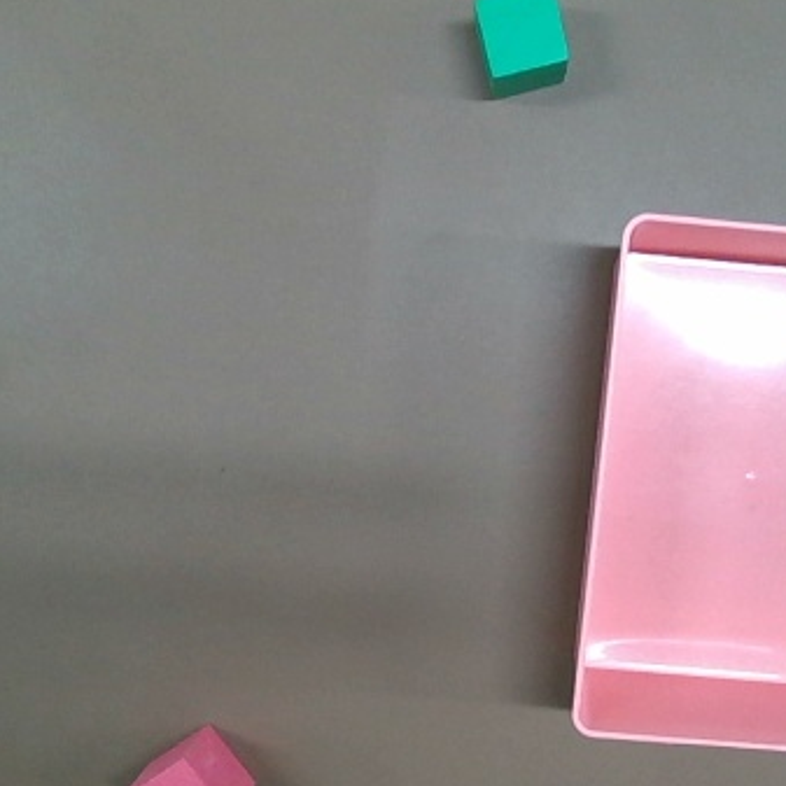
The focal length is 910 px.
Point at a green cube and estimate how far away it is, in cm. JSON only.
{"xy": [521, 29], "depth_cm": 55.0}
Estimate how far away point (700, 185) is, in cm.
60.8
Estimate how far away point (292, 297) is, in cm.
62.7
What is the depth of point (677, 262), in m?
0.618
